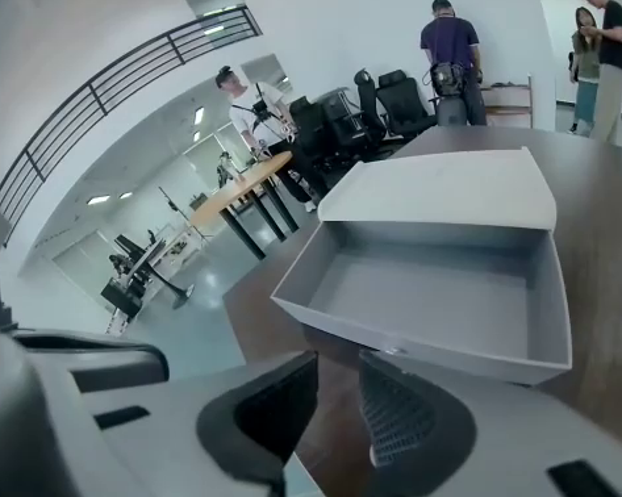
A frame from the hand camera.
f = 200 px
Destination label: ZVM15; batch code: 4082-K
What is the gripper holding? The gripper isn't holding anything.
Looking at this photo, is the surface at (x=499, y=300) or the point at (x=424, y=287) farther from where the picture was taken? point at (x=424, y=287)
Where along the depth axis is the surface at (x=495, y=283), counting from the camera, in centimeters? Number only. 14.1
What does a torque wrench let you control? How tightly a bolt is turned
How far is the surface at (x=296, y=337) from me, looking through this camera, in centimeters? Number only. 23.3
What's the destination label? The destination label is ZVM15.
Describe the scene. An open, empty grey box with a white lid sits on a dark brown table in front of a gripper. Behind it is a bright indoor space with white walls, black office chairs and a small wooden-topped table. Several people are standing in the background.
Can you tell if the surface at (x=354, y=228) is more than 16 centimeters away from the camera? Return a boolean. true
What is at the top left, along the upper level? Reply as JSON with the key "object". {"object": "black metal railing"}
